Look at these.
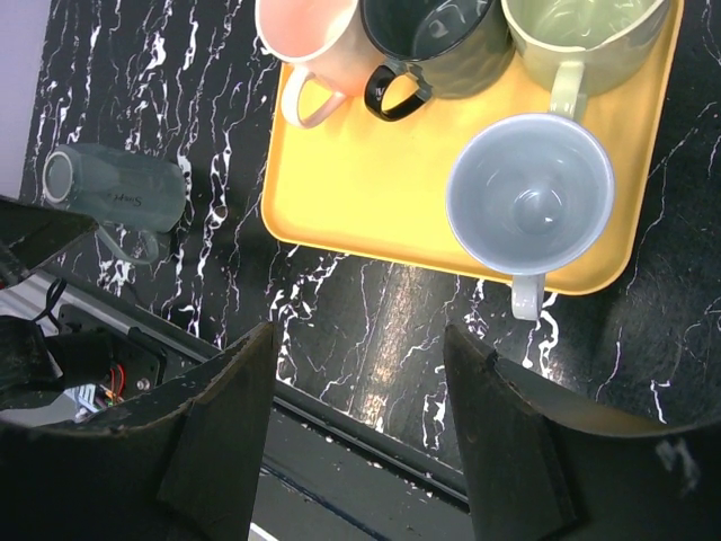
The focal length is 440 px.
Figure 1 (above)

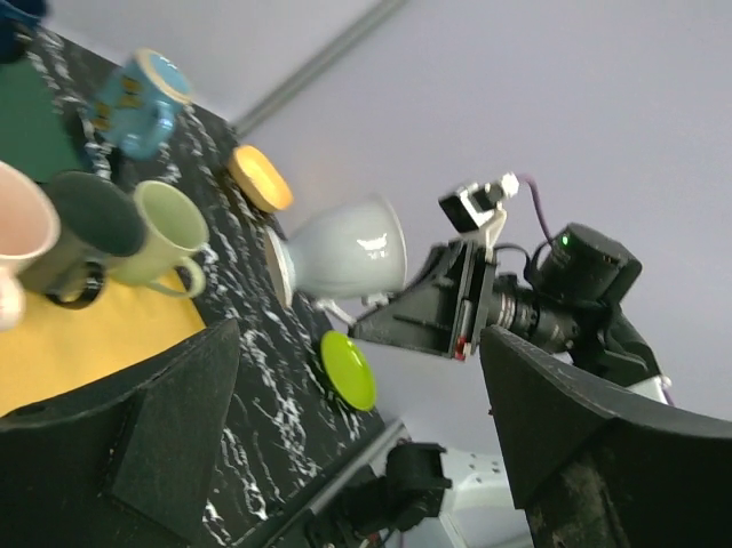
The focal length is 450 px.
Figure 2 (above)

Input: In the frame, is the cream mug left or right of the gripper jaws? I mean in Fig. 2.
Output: Left
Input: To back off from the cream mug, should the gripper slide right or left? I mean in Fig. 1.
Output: Left
